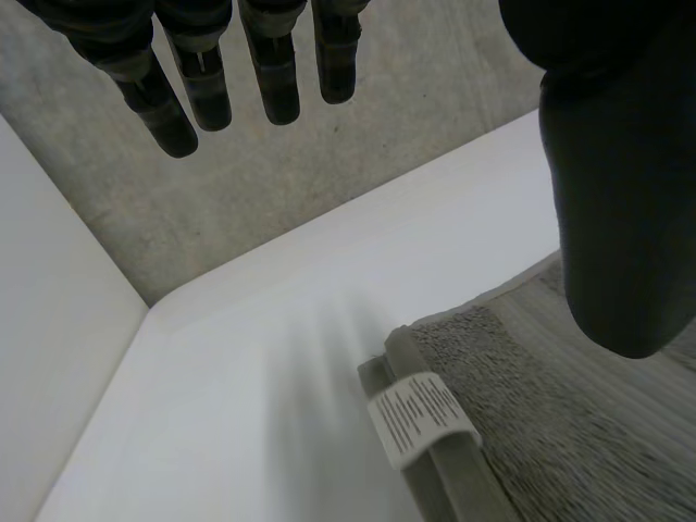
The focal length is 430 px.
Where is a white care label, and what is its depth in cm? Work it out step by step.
Position in the image: (417, 410)
Edges: (380, 437), (458, 404)
Apparent size = √((458 − 380)² + (437 − 404)²) = 85 px
Actual size ≈ 3.4 cm
Depth = focal length × actual size ÷ apparent size = 430 × 3.4 ÷ 85 = 17.2 cm
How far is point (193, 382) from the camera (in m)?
0.362
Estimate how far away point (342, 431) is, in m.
0.238
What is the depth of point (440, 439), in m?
0.161
